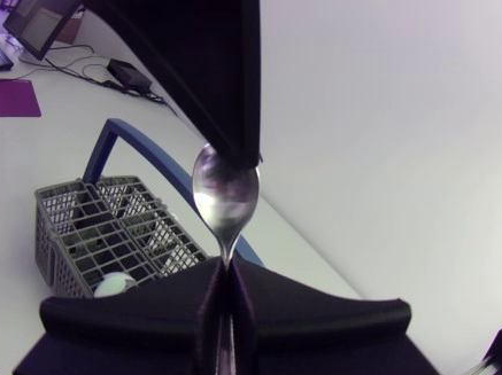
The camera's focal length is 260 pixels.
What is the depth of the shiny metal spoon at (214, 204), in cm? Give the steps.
Real size ≈ 2.5 cm
Edges: (193, 194), (248, 220)
Size in the image = √((248 - 193)² + (220 - 194)²) = 61 px
Depth = focal length · real size / size in the image = 260 · 2.5 / 61 = 10.7 cm
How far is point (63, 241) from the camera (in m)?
0.202
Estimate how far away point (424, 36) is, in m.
0.474
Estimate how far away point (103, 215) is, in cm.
25.6
